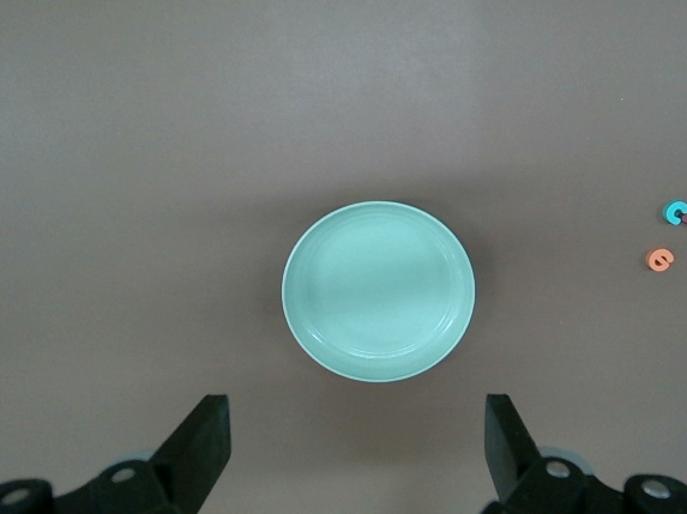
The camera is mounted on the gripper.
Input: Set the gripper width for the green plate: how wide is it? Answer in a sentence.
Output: The green plate has a width of 19.6 centimeters.
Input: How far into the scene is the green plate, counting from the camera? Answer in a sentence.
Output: Looking through the camera, the green plate is about 49.1 centimeters away.
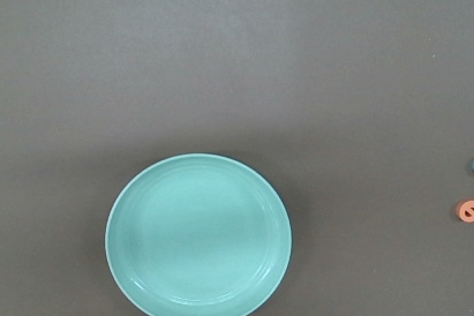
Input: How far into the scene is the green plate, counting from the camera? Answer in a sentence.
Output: Looking through the camera, the green plate is about 49.3 centimeters away.
